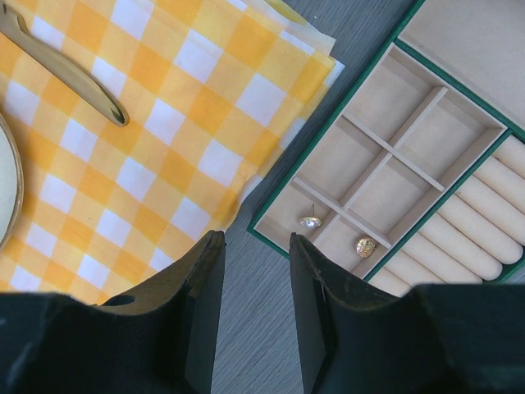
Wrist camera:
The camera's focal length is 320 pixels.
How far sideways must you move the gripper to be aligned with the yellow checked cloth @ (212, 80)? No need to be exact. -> left: 3 cm
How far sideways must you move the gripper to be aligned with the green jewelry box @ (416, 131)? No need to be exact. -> right: 10 cm
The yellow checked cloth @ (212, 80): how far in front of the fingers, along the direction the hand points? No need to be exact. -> 12 cm
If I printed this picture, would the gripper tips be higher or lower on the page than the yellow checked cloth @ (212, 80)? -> lower
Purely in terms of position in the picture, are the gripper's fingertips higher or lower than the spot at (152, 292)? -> higher
